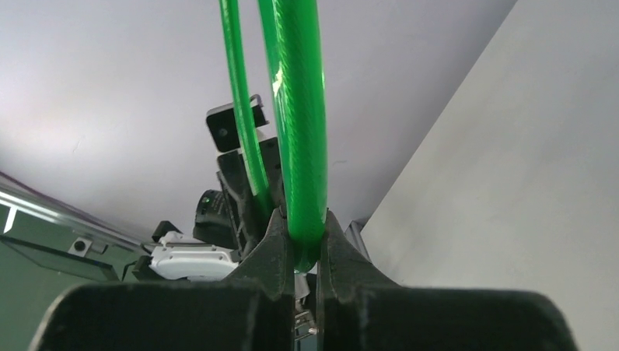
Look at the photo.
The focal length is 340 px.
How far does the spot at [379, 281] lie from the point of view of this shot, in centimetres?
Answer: About 7.4 centimetres.
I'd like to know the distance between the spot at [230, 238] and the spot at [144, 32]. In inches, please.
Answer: Best guess: 20.3 inches.
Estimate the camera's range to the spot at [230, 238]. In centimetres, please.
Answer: About 37.5 centimetres from the camera.
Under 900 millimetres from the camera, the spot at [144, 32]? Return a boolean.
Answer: true
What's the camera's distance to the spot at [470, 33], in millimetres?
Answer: It's 711 millimetres away.
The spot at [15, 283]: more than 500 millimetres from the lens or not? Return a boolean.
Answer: true
